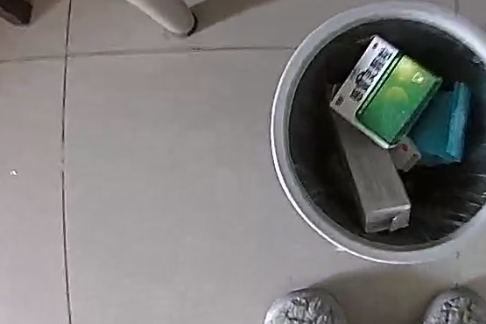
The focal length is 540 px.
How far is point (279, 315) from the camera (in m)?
0.737
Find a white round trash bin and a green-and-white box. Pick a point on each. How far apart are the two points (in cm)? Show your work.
White round trash bin: pixel (453, 197), depth ≈ 57.5 cm
Green-and-white box: pixel (384, 95), depth ≈ 52.4 cm
Offset across the image ≈ 13.2 cm
Depth offset = 57.5 − 52.4 = 5.1 cm
Total distance = √(offset across the image² + depth offset²) = √(13.2² + 5.1²) = 14.2 cm
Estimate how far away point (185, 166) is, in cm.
77.2
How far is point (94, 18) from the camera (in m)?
0.765
